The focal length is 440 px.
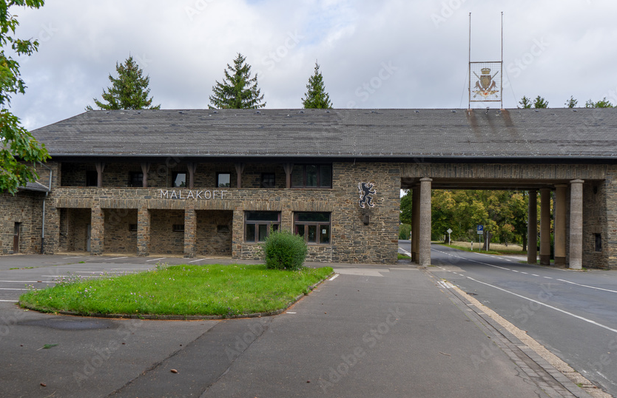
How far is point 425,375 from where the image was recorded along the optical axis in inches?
201

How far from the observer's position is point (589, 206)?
27461 millimetres

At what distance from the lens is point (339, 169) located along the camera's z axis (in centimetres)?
2644

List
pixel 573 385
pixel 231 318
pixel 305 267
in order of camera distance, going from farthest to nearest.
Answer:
pixel 305 267
pixel 231 318
pixel 573 385

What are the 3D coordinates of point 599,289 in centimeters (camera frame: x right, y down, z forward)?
(1006, 314, 1523)

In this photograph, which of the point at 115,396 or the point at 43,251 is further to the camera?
the point at 43,251

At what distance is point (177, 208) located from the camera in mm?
26963

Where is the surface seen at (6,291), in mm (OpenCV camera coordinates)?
(-7371, 2245, 10570)

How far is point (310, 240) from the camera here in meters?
26.6

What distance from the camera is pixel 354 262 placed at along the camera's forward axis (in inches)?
1021

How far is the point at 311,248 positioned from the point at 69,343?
20453mm

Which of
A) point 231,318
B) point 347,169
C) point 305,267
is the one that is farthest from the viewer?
point 347,169

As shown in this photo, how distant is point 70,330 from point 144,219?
21359 mm

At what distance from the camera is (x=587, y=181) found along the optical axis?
26.5m

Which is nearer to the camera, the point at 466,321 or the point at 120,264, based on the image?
the point at 466,321

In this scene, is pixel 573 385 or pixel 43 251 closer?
pixel 573 385

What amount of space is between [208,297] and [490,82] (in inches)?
1190

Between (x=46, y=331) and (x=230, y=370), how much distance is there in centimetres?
346

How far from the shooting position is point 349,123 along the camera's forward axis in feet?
102

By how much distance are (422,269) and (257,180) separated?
11.9m

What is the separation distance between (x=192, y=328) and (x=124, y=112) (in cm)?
3115

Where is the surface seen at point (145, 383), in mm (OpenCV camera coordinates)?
(-1717, 1942, 4547)

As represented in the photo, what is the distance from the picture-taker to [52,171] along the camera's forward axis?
90.5 feet
